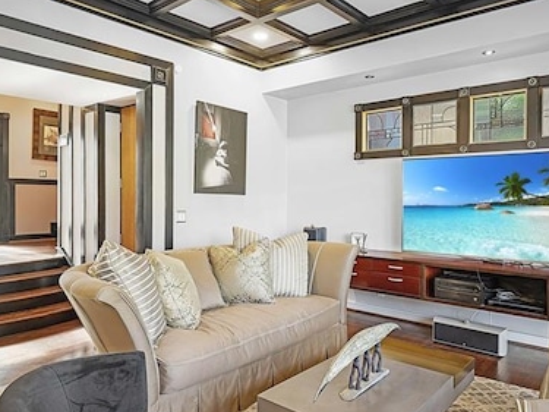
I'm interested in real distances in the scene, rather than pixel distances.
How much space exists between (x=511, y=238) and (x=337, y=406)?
2577 millimetres

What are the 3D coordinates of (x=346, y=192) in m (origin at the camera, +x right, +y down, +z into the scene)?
(0.83, -0.16, 4.98)

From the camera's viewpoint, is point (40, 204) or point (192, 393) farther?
point (40, 204)

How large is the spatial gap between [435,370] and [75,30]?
140 inches

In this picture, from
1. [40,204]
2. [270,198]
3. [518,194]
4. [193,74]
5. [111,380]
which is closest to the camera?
[111,380]

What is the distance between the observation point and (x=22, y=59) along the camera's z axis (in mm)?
3194

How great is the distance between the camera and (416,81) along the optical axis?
4.38 metres

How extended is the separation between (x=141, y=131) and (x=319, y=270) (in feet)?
6.71

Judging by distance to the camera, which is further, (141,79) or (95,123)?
(95,123)

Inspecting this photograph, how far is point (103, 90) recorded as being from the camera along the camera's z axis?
4703 millimetres

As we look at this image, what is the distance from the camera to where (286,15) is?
3745 mm

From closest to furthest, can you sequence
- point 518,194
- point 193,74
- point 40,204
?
1. point 518,194
2. point 193,74
3. point 40,204

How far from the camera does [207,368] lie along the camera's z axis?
2.48m

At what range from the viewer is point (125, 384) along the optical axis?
1741mm

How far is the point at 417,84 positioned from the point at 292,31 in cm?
139

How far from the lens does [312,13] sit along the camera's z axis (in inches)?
149

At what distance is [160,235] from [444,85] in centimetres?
309

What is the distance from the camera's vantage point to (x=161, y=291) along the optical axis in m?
2.70

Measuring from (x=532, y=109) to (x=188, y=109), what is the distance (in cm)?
315

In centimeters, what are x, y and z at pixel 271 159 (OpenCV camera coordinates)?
(-3, -58, 533)

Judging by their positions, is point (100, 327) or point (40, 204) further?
point (40, 204)

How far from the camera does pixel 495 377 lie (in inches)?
123

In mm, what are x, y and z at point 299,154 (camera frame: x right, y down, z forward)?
(315, -645, 5398)
